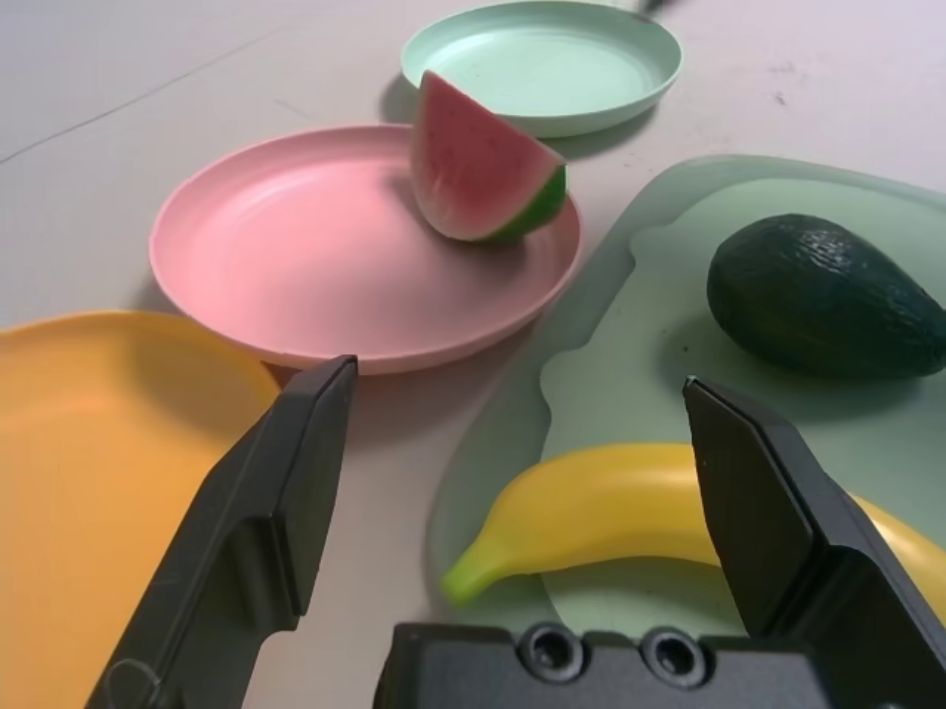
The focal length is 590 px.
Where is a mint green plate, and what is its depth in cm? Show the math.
Position in the image: (559, 67)
Opposite edges: (402, 69), (679, 69)
Size in the image = 679 - 402 = 277 px
Actual size ≈ 19.1 cm
Depth = focal length × actual size / size in the image = 590 × 19.1 / 277 = 40.7 cm
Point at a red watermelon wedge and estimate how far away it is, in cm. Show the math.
Position in the image: (488, 183)
Opposite edges: (436, 228), (505, 121)
Size in the image = √((505 - 436)² + (228 - 121)²) = 127 px
Actual size ≈ 6.0 cm
Depth = focal length × actual size / size in the image = 590 × 6.0 / 127 = 27.9 cm
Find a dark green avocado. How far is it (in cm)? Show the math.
Position in the image: (806, 296)
Opposite edges: (826, 220), (826, 375)
Size in the image = 375 - 220 = 155 px
Actual size ≈ 5.8 cm
Depth = focal length × actual size / size in the image = 590 × 5.8 / 155 = 22.1 cm
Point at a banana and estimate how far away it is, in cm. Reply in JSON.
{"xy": [589, 505], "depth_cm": 17.5}
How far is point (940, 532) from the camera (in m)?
0.192
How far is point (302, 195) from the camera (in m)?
0.330
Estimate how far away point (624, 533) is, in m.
0.174
